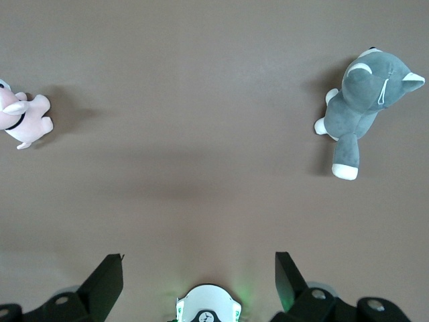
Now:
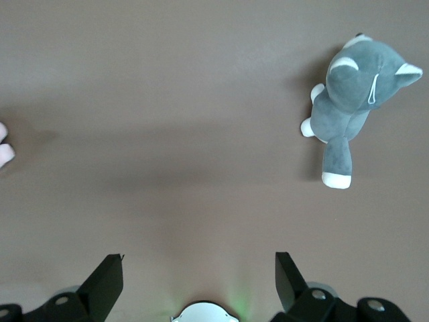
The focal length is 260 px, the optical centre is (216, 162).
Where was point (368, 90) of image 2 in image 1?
[378, 92]
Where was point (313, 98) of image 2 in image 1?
[327, 101]
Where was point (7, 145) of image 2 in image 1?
[49, 118]
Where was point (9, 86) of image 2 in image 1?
[58, 66]
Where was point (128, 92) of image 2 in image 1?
[164, 80]
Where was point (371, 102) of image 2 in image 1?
[380, 103]
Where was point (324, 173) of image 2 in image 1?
[334, 164]
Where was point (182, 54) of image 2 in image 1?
[216, 52]
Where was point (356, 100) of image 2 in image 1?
[368, 101]
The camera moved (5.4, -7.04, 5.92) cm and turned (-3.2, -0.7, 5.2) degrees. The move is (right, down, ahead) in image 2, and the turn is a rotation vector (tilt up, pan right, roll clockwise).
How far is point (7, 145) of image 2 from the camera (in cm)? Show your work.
Match in image 1: (49, 118)
Lens distortion: small
Without the rotation = (49, 118) rotated by (3.2, 0.7, -5.2) degrees = (48, 119)
Disparity in x = 48 - 7 = 41 px
Pixels from centre = 48 - 216 = -168 px
Depth = (focal length · move right - pixels from centre · move ahead) / disparity = (260 · 5.4 - (-168) · 5.92) / 41 = (1404 - (-994.56)) / 41 = 2398.56 / 41 = 58.5 cm
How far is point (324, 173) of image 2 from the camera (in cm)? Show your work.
Match in image 1: (334, 164)
Lens distortion: small
Without the rotation = (334, 164) rotated by (3.2, 0.7, -5.2) degrees = (337, 139)
Disparity in y = 139 - 173 = -34 px
Pixels from centre = 139 - 162 = -23 px
Depth = (focal length · move down - pixels from centre · move ahead) / disparity = (260 · (-7.04) - (-23) · 5.92) / (-34) = (-1830.4 - (-136.16)) / (-34) = -1694.24 / (-34) = 49.8 cm
